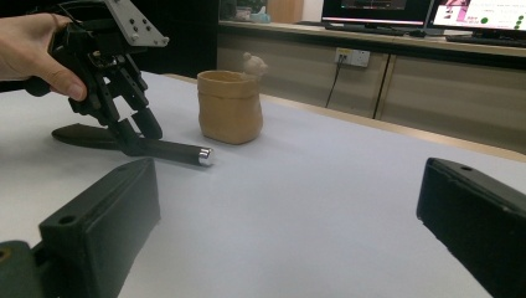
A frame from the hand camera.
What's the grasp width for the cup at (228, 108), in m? 0.078 m
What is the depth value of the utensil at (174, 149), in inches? 11.4 in
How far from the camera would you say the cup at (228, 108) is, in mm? 318 mm
